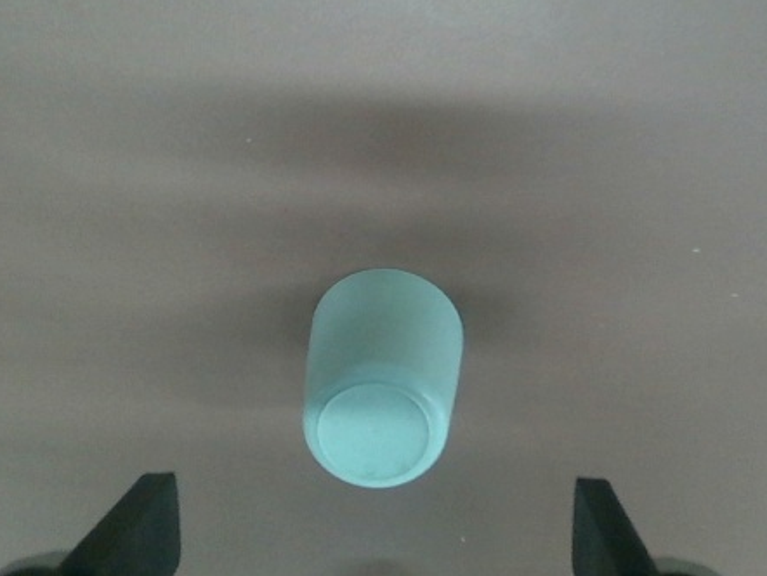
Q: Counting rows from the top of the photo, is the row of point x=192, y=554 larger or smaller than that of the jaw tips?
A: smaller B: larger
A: B
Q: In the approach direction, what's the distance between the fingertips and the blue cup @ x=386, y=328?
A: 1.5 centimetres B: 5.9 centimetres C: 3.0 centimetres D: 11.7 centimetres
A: D
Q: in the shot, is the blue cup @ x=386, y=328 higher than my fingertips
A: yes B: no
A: A
